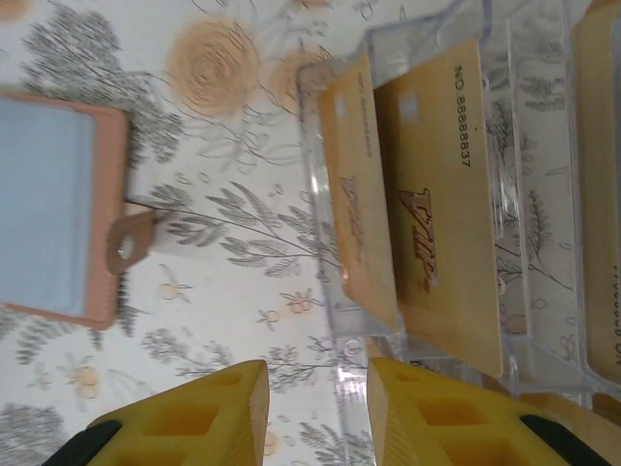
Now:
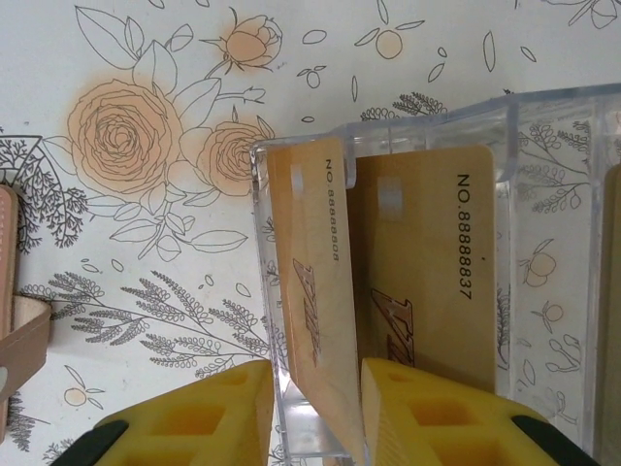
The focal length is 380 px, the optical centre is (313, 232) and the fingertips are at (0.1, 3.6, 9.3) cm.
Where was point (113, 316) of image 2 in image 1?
[200, 222]
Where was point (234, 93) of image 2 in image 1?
[301, 29]
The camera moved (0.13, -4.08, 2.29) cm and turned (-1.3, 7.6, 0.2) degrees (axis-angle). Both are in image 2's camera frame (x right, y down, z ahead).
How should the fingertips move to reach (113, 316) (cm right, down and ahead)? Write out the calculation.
Match in image 1: (200, 222)
Lens distortion: small
Corrected for the turn = (200, 222) rotated by (1.3, -7.6, -0.2) degrees = (142, 213)
Parallax in y = 213 - 316 = -103 px
Pixels from centre = 213 - 232 = -19 px
Depth = (focal length * move down - pixels from centre * move ahead) / parallax = (380 * (-4.08) - (-19) * 2.29) / (-103) = (-1550.4 - (-43.51)) / (-103) = -1506.89 / (-103) = 14.6 cm
Right of the camera = (x - centre x) * depth / focal length = (113 - 313) * 14.6 / 380 = -7.7 cm
Down from the camera = (y - centre y) * depth / focal length = (316 - 232) * 14.6 / 380 = 3.2 cm
Offset = (right, down, depth) - fingertips = (-7.7, 3.2, 14.6) - (0.1, 3.6, 9.3) = (-7.8, -0.4, 5.3) cm
Would closing now pinch that exact spot? no
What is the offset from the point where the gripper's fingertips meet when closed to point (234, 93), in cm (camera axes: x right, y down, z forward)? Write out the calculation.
Match in image 1: (301, 29)
Lens distortion: small
Corrected for the turn = (301, 29) rotated by (1.3, -7.6, -0.2) degrees = (249, 15)
Parallax in y = 15 - 93 = -78 px
Pixels from centre = 15 - 232 = -217 px
Depth = (focal length * move down - pixels from centre * move ahead) / parallax = (380 * (-4.08) - (-217) * 2.29) / (-78) = (-1550.4 - (-496.93)) / (-78) = -1053.47 / (-78) = 13.5 cm
Right of the camera = (x - centre x) * depth / focal length = (234 - 313) * 13.5 / 380 = -2.8 cm
Down from the camera = (y - centre y) * depth / focal length = (93 - 232) * 13.5 / 380 = -4.9 cm
Offset = (right, down, depth) - fingertips = (-2.8, -4.9, 13.5) - (0.1, 3.6, 9.3) = (-2.9, -8.5, 4.2) cm
Would closing now pinch that exact spot? no
